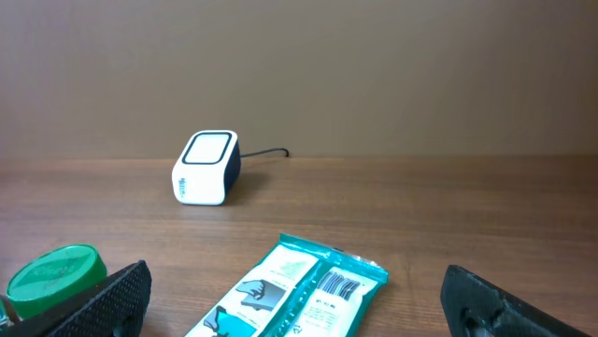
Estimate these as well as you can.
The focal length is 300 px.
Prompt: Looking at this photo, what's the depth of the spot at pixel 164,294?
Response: around 32.9 cm

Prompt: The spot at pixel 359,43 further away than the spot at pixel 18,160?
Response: nope

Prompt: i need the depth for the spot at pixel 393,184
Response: around 51.0 cm

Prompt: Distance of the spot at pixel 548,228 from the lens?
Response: around 38.3 cm

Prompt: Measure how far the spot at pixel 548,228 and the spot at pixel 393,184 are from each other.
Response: around 20.8 cm

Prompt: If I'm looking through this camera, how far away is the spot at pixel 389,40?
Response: around 52.3 cm

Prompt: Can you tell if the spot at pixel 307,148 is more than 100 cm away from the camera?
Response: nope

